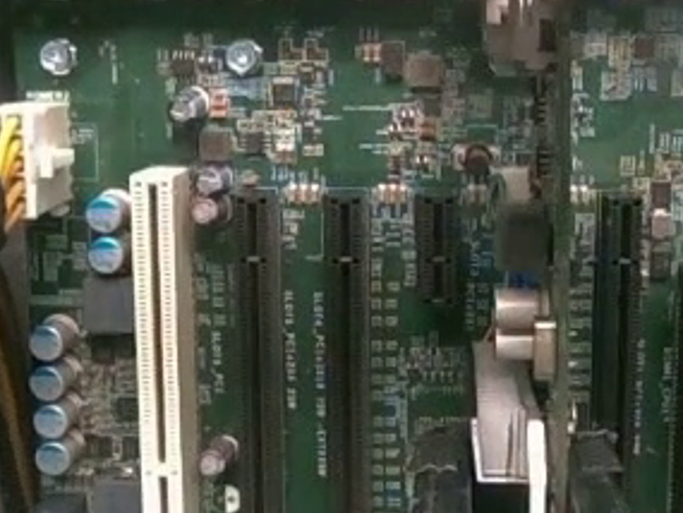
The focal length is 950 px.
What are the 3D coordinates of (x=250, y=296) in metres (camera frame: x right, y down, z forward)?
(-0.020, 0.009, 0.218)

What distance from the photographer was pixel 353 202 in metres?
0.207

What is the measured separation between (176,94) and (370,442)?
0.091 metres

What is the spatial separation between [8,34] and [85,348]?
0.243ft

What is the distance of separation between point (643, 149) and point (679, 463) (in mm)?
73

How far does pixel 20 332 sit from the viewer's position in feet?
0.736

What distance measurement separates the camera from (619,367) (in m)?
0.211

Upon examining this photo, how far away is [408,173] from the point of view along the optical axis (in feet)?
0.701

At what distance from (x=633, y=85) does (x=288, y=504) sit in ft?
0.416

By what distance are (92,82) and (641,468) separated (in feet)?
0.508

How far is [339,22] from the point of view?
209mm

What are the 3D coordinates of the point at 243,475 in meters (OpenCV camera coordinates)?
(-0.022, 0.050, 0.229)

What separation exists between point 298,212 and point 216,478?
0.219 feet

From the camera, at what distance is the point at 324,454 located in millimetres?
228

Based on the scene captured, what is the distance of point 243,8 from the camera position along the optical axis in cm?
21.0

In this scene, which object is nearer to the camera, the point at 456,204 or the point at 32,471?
the point at 456,204

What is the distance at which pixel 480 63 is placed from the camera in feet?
0.678

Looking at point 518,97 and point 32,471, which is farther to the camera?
point 32,471

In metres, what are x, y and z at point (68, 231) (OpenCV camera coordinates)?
(-0.062, -0.006, 0.225)

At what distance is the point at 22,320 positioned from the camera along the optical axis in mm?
227
